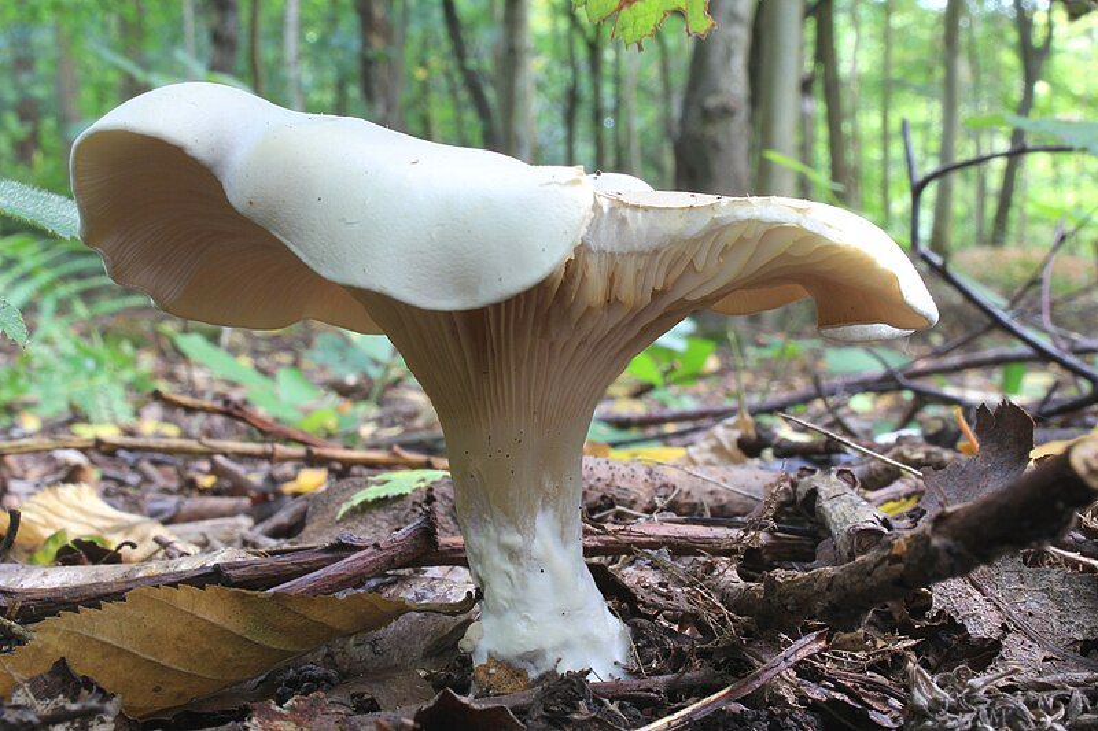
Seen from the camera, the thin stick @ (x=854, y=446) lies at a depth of 9.4 in.
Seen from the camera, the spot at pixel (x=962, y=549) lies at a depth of 5.8 in.
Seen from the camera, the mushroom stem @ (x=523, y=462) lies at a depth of 7.9 in.
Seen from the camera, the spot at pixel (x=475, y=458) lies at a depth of 7.9 in.
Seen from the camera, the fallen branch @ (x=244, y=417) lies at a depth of 12.2 in.
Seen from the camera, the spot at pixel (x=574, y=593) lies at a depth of 7.8 in.
